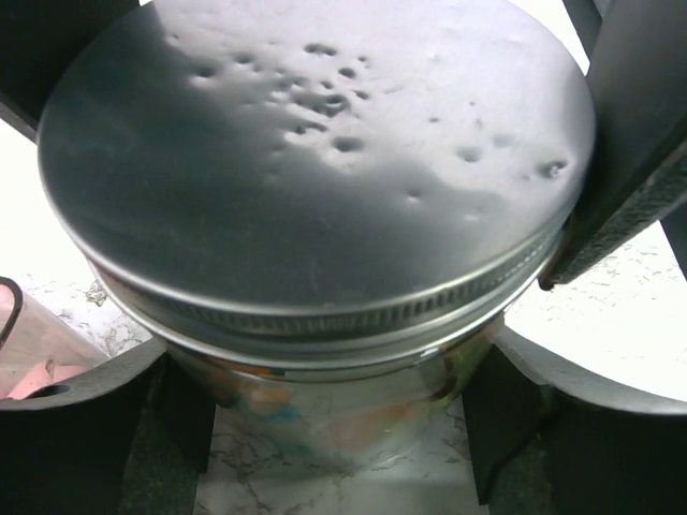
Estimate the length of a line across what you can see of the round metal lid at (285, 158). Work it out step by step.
Real size ≈ 7.6 cm
Edge pixels: (40, 158), (588, 158)
Apparent size = 588 − 40 = 548 px
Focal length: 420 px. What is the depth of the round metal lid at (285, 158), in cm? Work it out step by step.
Depth = focal length × real size / apparent size = 420 × 7.6 / 548 = 5.8 cm
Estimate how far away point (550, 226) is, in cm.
5.4
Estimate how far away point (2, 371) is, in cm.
14.2
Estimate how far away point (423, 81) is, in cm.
6.6
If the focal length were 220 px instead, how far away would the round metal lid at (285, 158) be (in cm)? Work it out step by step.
Depth = focal length × real size / apparent size = 220 × 7.6 / 548 = 3.1 cm
